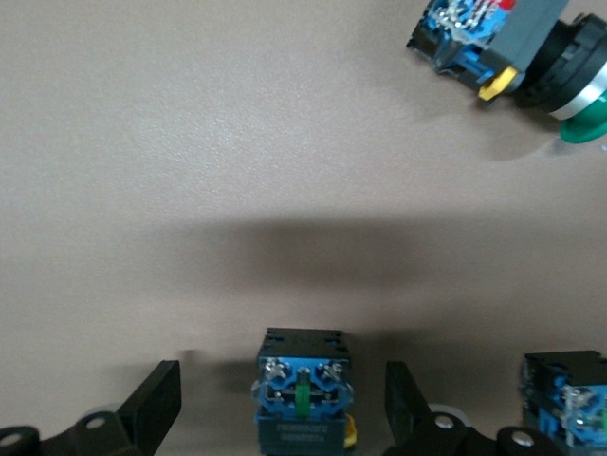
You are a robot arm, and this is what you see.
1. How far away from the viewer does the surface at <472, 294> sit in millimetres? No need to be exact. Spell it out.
One hundred sixty-one millimetres
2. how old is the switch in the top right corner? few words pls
can't tell from a photo
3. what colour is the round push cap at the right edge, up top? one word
green
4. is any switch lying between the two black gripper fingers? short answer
yes, one is
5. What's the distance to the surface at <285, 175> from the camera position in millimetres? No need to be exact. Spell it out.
One hundred fifty-one millimetres
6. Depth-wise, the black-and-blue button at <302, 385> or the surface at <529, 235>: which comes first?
The black-and-blue button at <302, 385>
